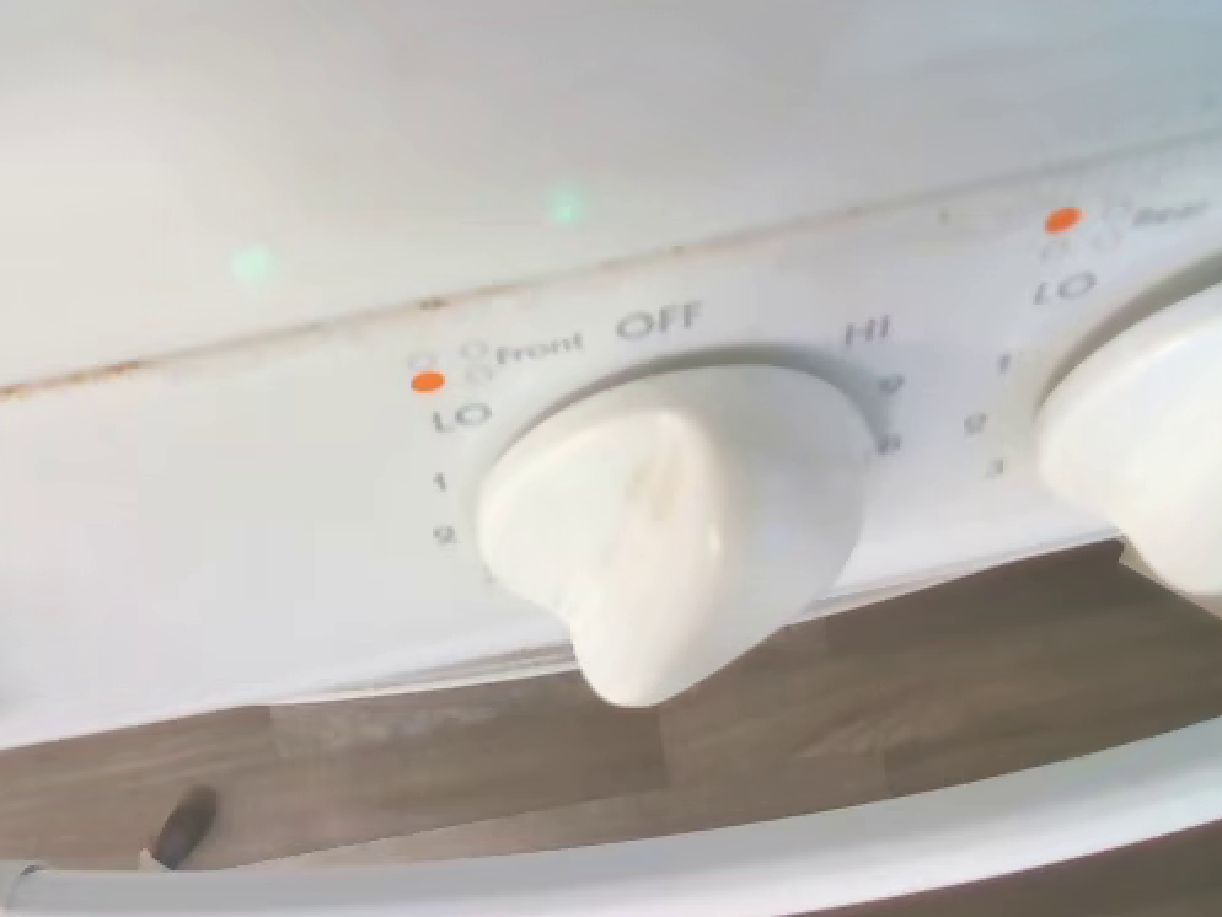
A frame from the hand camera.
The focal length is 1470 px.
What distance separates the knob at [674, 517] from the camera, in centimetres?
16.3 cm.
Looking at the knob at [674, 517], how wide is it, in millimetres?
48 mm.
